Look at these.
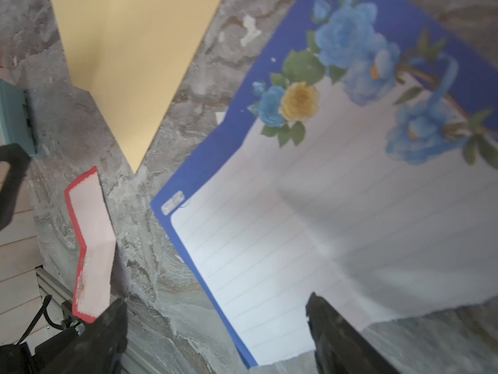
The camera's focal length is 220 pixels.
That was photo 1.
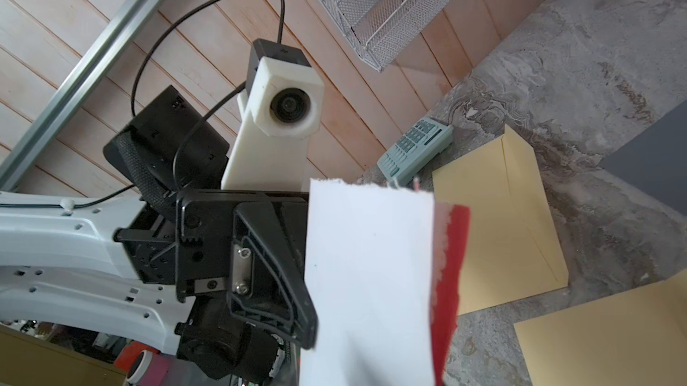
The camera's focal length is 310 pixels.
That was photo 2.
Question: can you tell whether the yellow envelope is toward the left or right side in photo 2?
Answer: right

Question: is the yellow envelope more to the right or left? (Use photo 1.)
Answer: left

